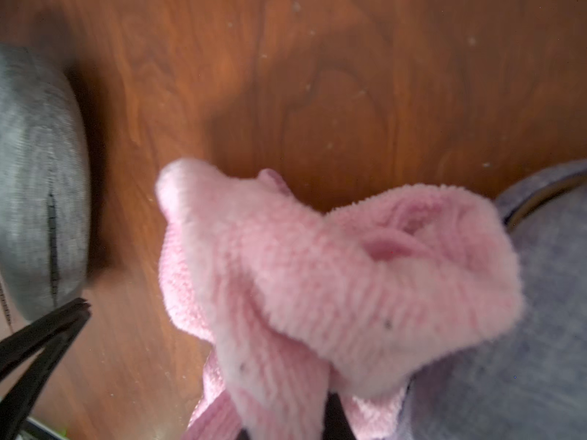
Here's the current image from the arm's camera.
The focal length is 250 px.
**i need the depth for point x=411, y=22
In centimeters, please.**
7.0

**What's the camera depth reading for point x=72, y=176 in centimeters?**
12.3

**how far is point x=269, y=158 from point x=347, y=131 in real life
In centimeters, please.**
3.3

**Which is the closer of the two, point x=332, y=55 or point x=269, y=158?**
point x=332, y=55

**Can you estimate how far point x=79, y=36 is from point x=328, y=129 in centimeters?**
12.4

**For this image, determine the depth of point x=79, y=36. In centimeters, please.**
11.7

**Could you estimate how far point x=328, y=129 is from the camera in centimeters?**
8.8

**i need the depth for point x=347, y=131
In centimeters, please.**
8.6

